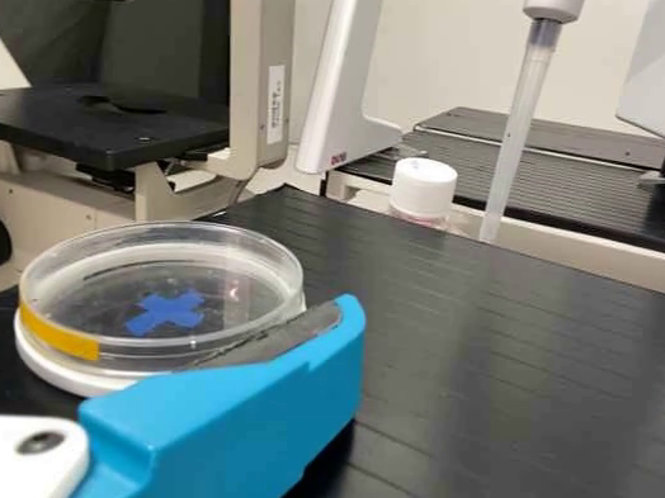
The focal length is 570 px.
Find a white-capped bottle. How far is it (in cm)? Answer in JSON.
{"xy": [421, 185], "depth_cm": 34.9}
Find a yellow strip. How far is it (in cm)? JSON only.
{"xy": [57, 333], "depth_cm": 17.4}
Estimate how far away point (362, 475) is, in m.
0.16
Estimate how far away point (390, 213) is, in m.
0.37
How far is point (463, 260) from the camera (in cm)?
30.5
